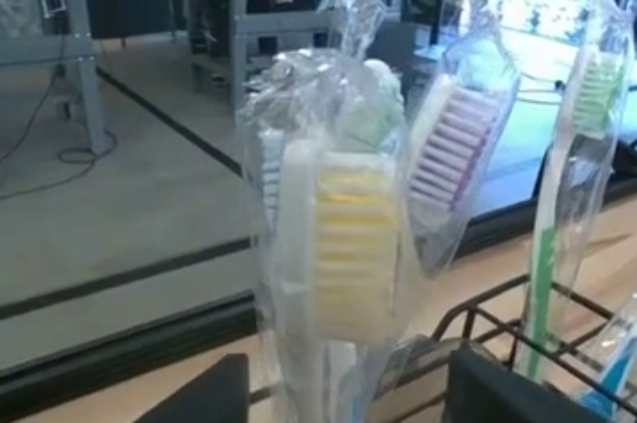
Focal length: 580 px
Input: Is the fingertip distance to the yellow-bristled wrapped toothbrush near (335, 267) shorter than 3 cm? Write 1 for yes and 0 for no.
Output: 1
